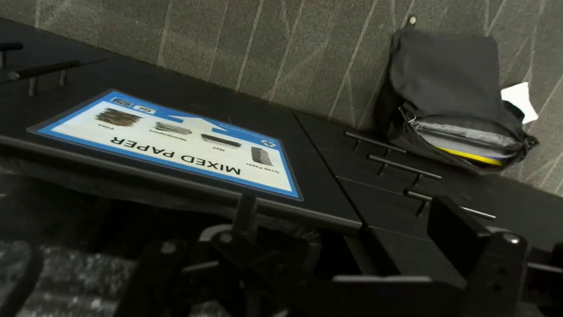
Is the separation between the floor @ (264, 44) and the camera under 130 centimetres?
yes
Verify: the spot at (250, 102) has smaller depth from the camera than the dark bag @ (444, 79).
yes
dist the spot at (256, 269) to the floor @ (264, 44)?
92.9 centimetres
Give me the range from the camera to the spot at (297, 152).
53.4 centimetres
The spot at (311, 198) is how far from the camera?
38.6 centimetres
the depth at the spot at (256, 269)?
9.0 centimetres
